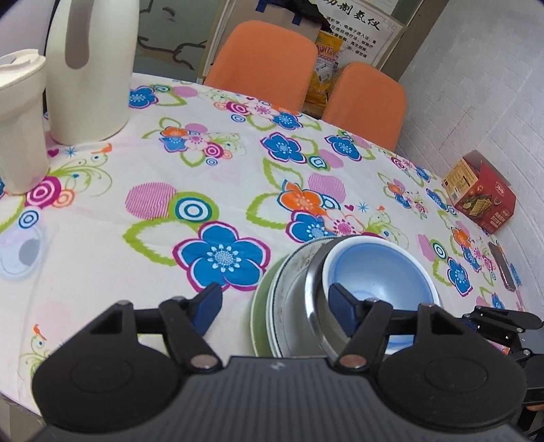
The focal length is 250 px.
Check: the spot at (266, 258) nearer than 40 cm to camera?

Yes

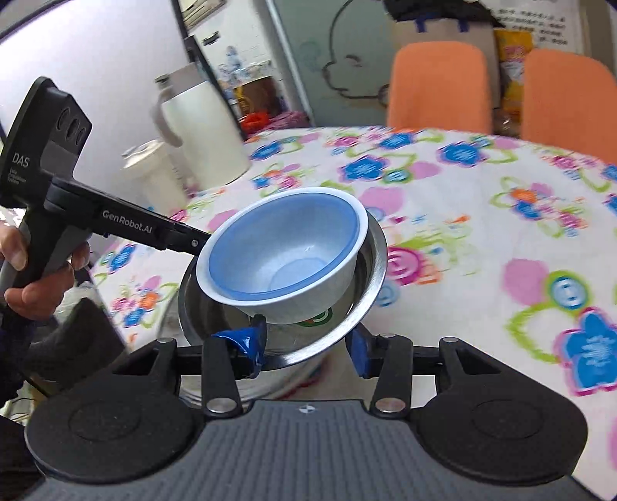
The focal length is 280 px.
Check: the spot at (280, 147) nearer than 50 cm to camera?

No

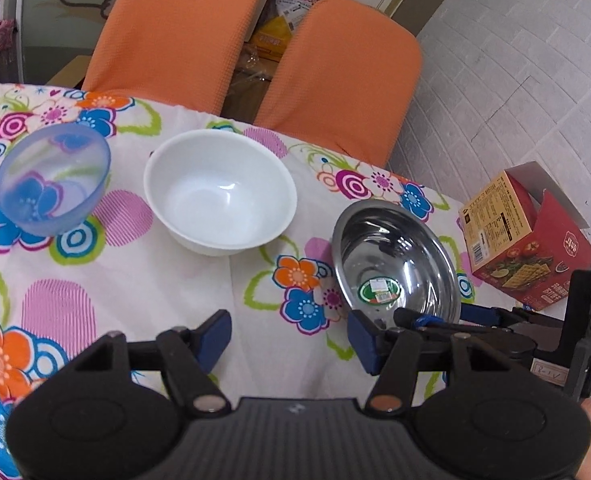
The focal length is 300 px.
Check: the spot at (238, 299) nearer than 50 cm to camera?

Yes

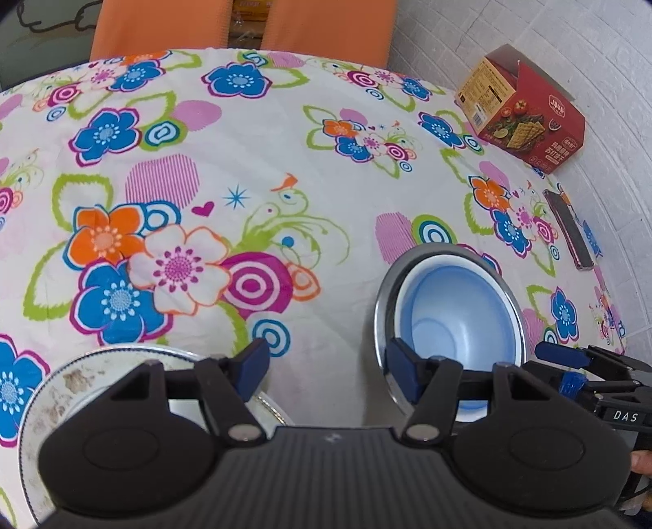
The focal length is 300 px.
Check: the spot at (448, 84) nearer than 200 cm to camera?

Yes

